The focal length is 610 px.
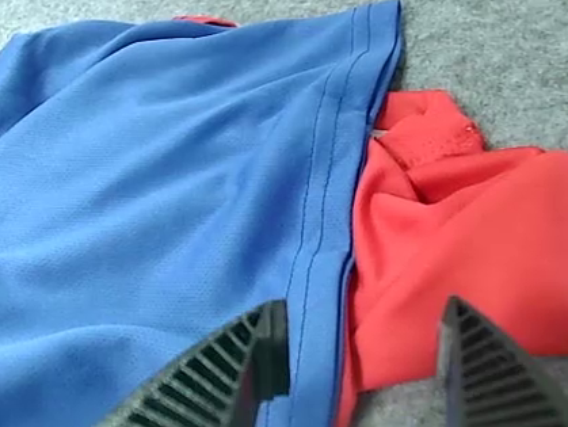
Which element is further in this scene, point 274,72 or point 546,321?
point 274,72

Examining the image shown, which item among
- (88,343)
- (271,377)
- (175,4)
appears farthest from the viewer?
(175,4)

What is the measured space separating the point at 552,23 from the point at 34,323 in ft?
0.70

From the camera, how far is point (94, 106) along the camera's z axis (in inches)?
9.64

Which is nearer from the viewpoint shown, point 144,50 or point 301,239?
point 301,239

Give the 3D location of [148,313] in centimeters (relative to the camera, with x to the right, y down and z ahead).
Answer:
(-4.5, 3.4, 20.8)

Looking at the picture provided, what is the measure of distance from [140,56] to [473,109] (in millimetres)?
133

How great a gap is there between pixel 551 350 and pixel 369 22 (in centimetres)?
14.9

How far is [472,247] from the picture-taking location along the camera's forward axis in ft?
0.56

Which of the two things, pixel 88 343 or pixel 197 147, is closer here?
pixel 88 343

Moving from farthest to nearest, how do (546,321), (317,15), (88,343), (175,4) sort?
(175,4), (317,15), (88,343), (546,321)

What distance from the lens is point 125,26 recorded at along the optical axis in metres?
0.26

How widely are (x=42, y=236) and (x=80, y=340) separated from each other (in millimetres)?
51

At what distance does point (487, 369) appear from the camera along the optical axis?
103 millimetres

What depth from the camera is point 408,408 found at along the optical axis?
185 millimetres

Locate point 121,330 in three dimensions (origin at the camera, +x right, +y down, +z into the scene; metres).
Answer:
(-0.051, 0.036, 0.195)

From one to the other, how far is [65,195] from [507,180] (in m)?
0.16

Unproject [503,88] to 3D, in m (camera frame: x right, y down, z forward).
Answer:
(0.082, -0.046, 0.224)

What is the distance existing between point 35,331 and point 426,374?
0.13m

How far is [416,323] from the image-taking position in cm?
17.3

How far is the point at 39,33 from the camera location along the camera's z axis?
0.26m

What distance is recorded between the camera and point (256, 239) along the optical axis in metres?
0.21

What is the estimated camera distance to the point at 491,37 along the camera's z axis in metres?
0.23
